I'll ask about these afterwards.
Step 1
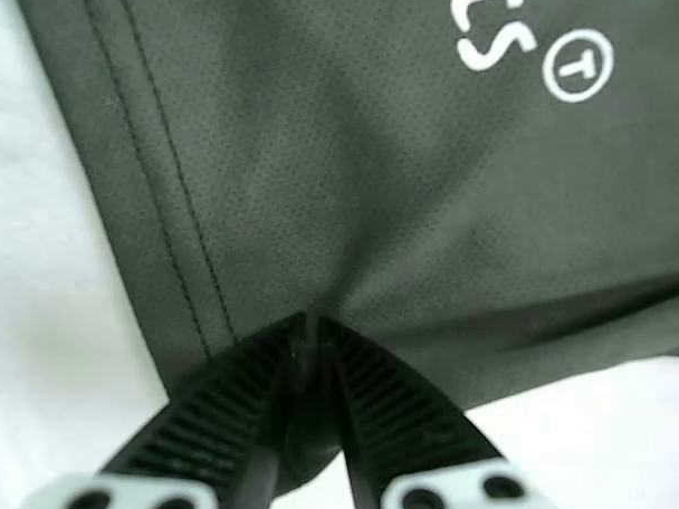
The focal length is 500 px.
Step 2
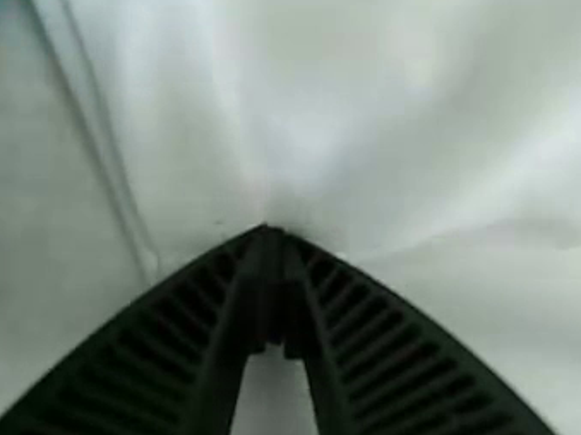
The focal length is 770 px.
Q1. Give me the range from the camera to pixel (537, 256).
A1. 4.9 in

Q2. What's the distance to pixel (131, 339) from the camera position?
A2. 4.1 in

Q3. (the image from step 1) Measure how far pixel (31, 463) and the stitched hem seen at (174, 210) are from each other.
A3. 3.2 in

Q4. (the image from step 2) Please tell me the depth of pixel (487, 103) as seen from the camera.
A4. 4.5 in

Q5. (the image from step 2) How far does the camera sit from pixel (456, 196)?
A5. 4.8 in

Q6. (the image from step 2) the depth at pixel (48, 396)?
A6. 3.7 in

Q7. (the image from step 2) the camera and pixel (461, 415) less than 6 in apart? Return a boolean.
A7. true

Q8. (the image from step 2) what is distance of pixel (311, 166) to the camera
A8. 4.7 in

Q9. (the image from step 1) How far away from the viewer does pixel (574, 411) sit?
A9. 5.0 in

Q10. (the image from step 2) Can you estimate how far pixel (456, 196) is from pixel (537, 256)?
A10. 0.7 in

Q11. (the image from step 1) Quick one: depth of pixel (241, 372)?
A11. 4.0 in

